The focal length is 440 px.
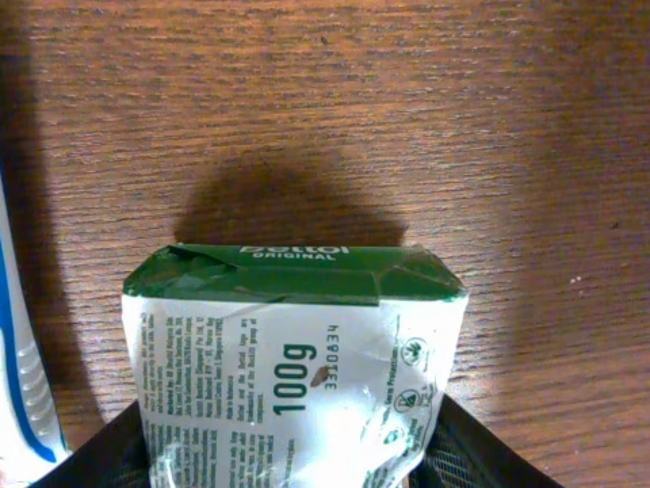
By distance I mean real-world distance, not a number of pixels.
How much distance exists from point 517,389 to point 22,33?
0.128 meters

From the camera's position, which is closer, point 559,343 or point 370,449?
point 370,449

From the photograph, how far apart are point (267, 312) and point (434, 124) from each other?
0.166 ft

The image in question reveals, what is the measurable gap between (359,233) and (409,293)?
0.028m

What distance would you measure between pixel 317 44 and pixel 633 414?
11.8 centimetres

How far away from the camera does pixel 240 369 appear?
0.066 metres

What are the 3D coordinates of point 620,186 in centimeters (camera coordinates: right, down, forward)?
(6.2, -1.2, 9.6)

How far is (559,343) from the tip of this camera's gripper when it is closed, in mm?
64

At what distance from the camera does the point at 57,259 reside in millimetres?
86

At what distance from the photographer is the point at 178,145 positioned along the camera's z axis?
0.082 metres

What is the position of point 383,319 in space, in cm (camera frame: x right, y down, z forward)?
(0.9, 1.1, 6.6)

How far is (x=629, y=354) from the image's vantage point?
11.0cm

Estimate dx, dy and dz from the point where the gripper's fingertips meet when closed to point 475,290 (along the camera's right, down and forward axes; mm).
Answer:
(40, -24, 5)

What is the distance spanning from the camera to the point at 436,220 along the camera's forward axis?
93mm

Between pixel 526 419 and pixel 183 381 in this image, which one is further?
pixel 526 419

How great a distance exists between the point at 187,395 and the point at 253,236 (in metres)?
0.034

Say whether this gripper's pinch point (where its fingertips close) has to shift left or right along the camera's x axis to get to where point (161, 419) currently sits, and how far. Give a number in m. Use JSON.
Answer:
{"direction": "left", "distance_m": 0.018}

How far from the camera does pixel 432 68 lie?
8.4 centimetres

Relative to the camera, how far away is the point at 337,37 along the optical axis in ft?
0.264

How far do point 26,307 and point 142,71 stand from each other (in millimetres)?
55

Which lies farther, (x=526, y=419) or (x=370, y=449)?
(x=526, y=419)

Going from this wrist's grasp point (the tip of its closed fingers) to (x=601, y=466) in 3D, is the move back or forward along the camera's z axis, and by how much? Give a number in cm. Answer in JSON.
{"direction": "forward", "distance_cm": 2.5}

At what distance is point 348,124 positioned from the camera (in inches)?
3.36

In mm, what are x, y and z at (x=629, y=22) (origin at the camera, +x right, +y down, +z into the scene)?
(57, -42, 86)

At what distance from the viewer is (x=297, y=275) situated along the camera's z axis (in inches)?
2.72
